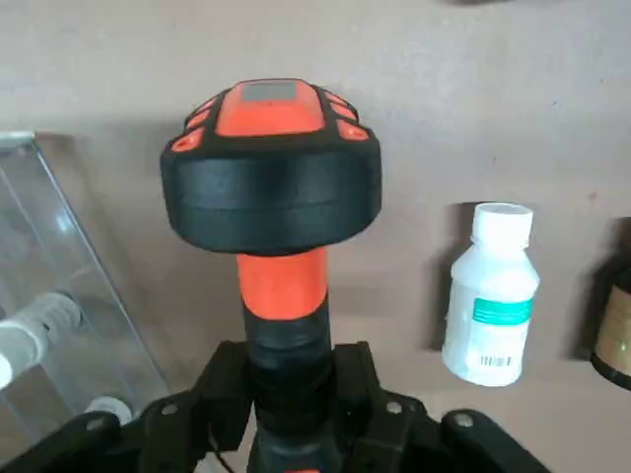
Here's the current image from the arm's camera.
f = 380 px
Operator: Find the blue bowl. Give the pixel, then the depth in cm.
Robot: I can't find the blue bowl in this picture.
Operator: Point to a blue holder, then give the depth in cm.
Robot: I can't tell, because I don't see any blue holder.
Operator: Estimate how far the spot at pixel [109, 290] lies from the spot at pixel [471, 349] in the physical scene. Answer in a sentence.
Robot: The distance of the spot at pixel [471, 349] from the spot at pixel [109, 290] is about 22.4 centimetres.
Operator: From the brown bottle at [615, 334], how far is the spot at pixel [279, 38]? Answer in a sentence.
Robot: From the brown bottle at [615, 334] to the spot at pixel [279, 38] it is 25.7 centimetres.
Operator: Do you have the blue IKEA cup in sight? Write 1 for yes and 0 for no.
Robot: 0
